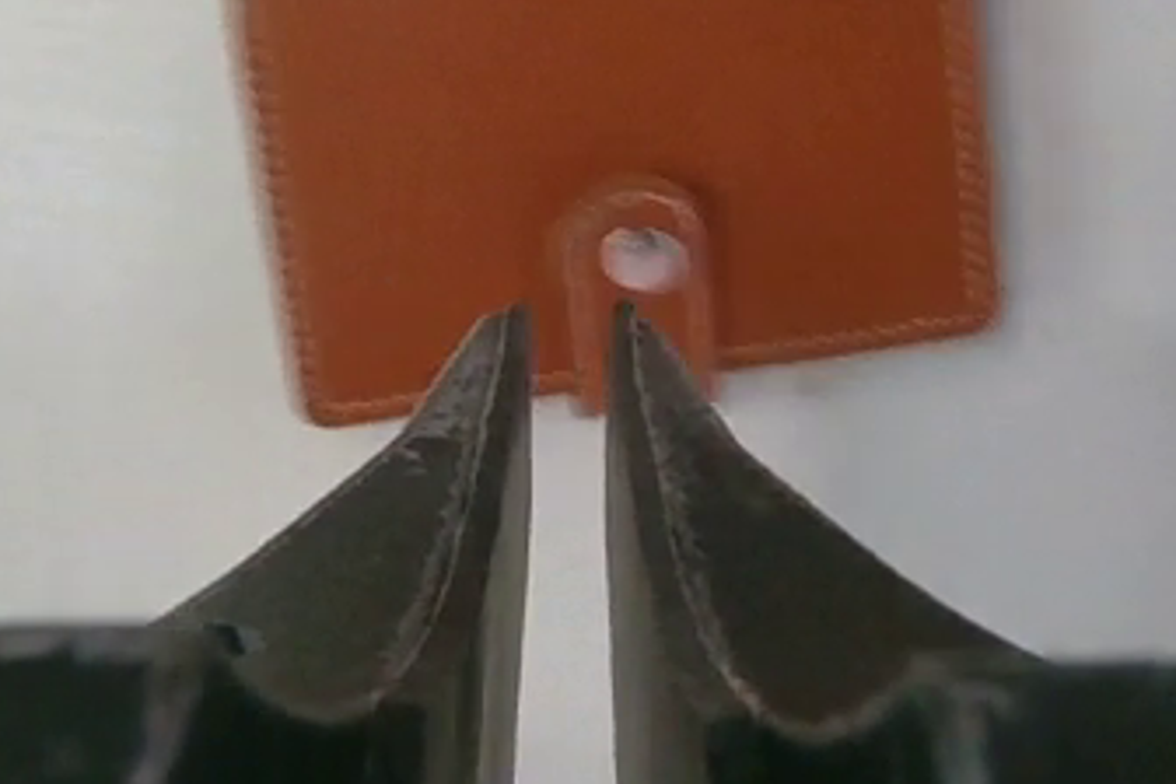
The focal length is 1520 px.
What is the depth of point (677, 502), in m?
0.097
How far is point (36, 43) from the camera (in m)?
0.225
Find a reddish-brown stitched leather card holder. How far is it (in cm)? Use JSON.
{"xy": [572, 36], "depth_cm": 21.3}
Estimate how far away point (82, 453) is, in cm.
23.5
